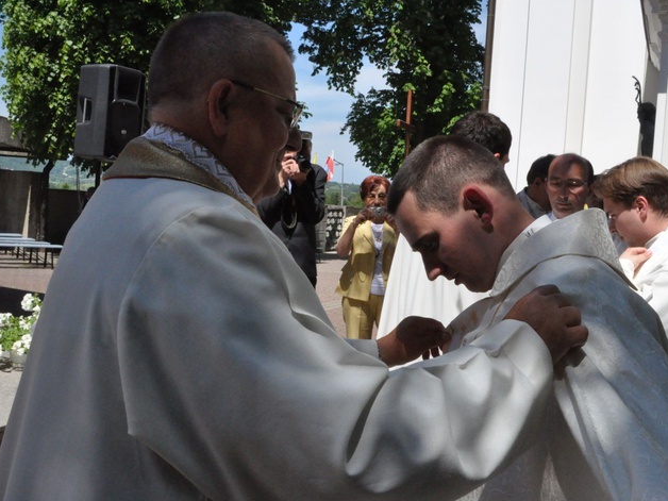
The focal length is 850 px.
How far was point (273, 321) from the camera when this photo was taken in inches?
50.5

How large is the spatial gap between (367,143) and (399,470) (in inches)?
1159

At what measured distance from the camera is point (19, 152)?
83.4 ft

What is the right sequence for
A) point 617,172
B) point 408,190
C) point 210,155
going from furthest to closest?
1. point 617,172
2. point 408,190
3. point 210,155

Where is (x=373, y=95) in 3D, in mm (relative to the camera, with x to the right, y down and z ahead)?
(1453, -5649, 30794)

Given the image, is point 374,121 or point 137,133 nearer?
point 137,133

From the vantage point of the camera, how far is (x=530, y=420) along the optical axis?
4.56 feet

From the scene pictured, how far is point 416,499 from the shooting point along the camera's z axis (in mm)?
1298

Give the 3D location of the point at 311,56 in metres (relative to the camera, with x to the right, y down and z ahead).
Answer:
(-0.85, -7.25, 31.75)

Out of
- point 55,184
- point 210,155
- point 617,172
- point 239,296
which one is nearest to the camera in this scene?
point 239,296

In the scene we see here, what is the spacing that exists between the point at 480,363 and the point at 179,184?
0.59 m

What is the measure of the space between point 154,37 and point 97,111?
12834 millimetres

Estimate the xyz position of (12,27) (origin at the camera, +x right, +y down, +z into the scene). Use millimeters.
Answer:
(-8168, -5671, 21654)

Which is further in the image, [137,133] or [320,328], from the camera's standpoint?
[137,133]

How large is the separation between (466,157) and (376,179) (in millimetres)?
5212

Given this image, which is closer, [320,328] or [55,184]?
[320,328]

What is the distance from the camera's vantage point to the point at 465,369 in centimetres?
139

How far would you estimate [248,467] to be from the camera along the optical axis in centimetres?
125

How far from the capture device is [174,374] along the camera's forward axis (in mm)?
1262

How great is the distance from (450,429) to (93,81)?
8.38m

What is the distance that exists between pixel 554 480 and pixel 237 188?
33.2 inches

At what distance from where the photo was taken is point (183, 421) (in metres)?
1.27

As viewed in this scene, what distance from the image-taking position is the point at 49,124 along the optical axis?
22.2m
